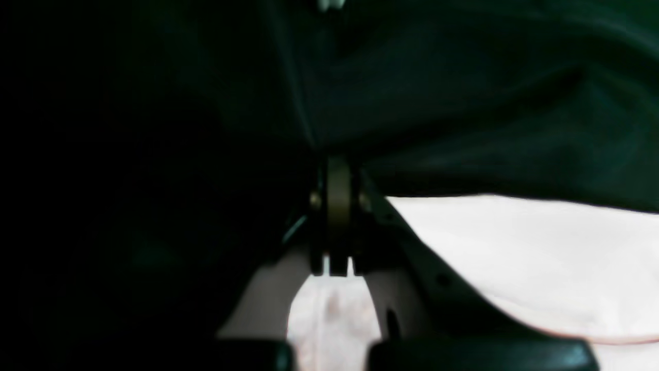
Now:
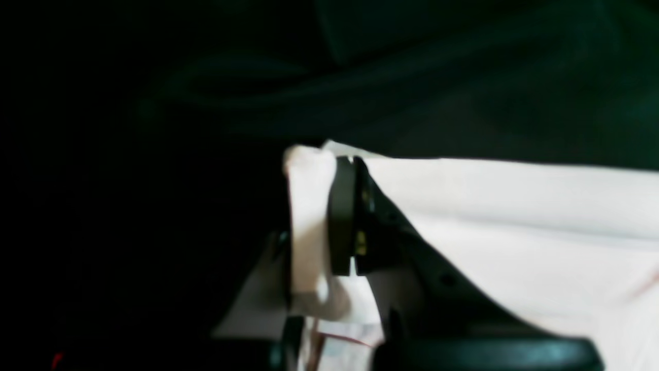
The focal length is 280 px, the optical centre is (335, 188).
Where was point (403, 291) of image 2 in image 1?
on the gripper
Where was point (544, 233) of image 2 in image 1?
hidden
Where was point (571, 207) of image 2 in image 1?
[510, 300]
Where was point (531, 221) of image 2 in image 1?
hidden
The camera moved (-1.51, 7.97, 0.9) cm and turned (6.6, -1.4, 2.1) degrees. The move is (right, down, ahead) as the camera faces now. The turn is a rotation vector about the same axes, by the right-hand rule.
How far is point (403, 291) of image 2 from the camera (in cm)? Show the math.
Same point in image 1: it moves with the camera, so can't triangulate
Depth by eye ≈ 7.2 cm
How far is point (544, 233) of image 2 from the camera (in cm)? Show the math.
Same point in image 1: hidden, so can't triangulate
Depth by eye ≈ 16.5 cm
